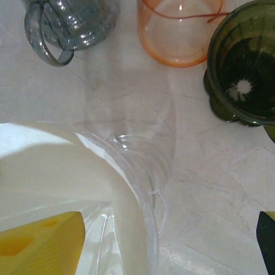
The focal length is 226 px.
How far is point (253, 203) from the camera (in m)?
0.258
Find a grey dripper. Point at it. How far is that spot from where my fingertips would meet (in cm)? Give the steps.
Where the fingertips would meet: pixel (171, 223), depth ≈ 9.3 cm
Grey dripper: pixel (73, 23), depth ≈ 23.5 cm
Forward = object depth - fingertip depth = 23.5 - 9.3 = 14.2 cm
Right of the fingertips ≈ -10.0 cm
Down from the fingertips ≈ -15.5 cm
Straight-line distance = sqrt(forward^2 + right^2 + down^2) = sqrt(14.2^2 + (-10.0)^2 + (-15.5)^2) = 23.3 cm
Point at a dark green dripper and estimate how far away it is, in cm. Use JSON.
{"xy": [270, 63], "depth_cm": 23.4}
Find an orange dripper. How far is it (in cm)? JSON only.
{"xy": [178, 34], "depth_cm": 27.4}
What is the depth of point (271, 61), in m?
0.232
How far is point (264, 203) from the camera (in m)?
0.257
